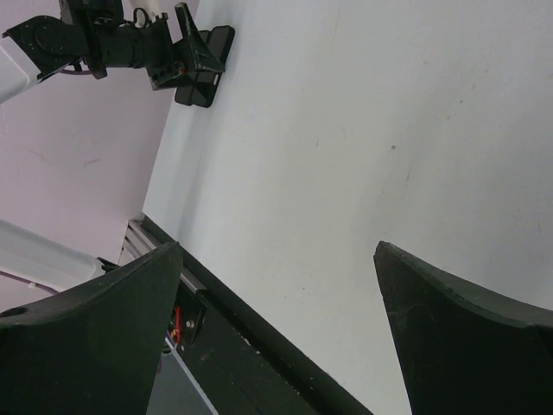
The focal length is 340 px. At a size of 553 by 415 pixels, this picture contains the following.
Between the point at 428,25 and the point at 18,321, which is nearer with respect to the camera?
the point at 18,321

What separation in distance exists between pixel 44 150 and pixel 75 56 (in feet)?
1.074

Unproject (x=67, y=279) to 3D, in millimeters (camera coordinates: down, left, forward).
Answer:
(99, 301, 474)

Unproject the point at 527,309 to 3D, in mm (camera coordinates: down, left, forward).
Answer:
(23, -56, 76)

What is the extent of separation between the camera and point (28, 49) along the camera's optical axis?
0.402m

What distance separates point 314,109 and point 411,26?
0.460 ft

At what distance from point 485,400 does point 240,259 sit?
1.436 ft

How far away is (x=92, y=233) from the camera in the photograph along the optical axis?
2.574 ft

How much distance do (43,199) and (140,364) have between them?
75.2cm

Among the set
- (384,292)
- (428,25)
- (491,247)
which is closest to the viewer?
(384,292)

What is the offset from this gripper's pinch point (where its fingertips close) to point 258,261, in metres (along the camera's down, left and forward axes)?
(0.054, 0.029, 0.318)

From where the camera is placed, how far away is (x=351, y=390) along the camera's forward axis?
338mm

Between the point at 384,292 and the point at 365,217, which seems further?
the point at 365,217

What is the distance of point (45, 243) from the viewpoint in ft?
1.522

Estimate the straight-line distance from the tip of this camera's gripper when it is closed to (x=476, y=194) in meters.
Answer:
0.213

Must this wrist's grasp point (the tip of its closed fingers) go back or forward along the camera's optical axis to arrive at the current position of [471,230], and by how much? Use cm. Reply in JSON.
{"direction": "forward", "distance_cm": 13.0}

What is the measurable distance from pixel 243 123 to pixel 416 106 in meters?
0.288

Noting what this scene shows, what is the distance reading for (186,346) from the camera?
1.831ft

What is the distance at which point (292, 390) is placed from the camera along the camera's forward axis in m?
0.384

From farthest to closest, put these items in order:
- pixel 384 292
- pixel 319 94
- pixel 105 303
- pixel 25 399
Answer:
pixel 319 94 → pixel 384 292 → pixel 105 303 → pixel 25 399

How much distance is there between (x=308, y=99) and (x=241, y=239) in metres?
0.218

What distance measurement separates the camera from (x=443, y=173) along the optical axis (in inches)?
11.92

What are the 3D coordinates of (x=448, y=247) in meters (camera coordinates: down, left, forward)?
(0.033, -0.146, 0.291)

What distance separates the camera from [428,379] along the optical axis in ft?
0.320

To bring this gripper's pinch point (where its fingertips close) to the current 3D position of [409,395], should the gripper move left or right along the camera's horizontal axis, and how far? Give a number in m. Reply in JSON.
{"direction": "right", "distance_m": 0.045}

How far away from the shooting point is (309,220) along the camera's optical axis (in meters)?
0.411
